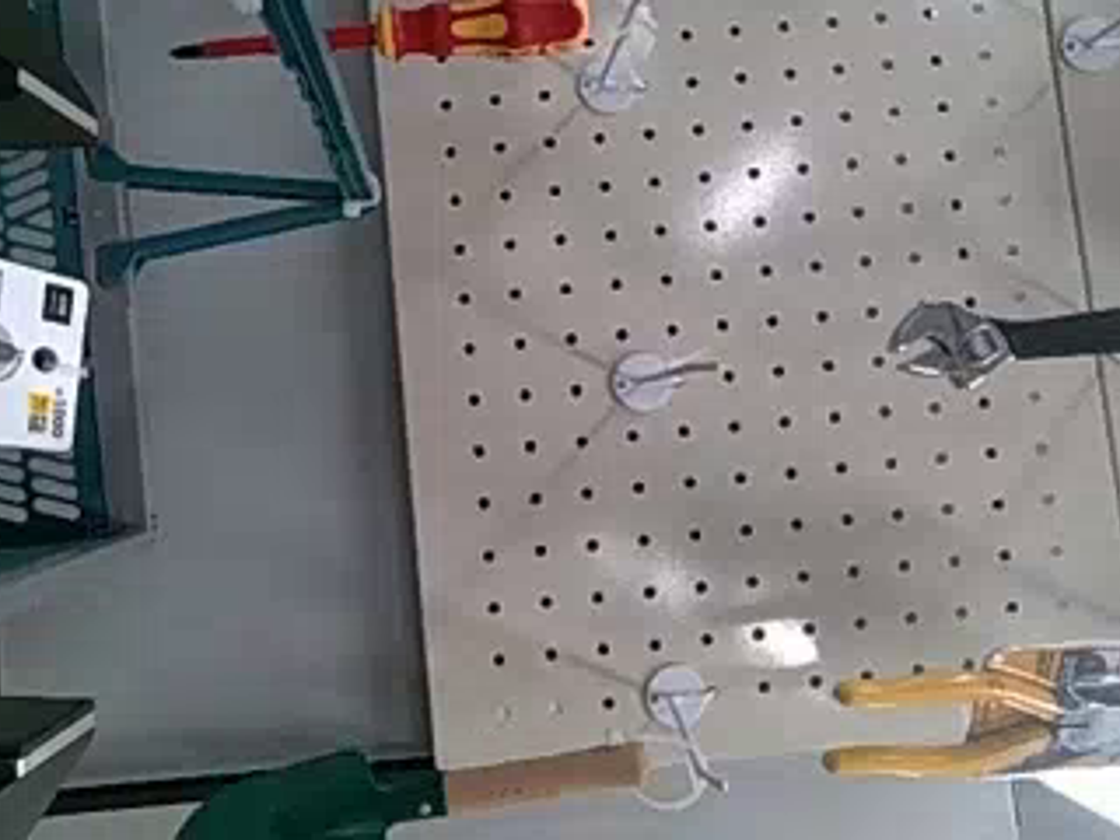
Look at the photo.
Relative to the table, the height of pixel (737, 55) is 28 mm.
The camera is 456 mm above the table.
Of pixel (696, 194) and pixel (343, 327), pixel (343, 327) is lower.
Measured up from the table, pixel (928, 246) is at 27 mm.
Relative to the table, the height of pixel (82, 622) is 0 mm.
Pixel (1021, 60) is 27 mm above the table.
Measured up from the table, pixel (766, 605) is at 27 mm.
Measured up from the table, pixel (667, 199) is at 29 mm.
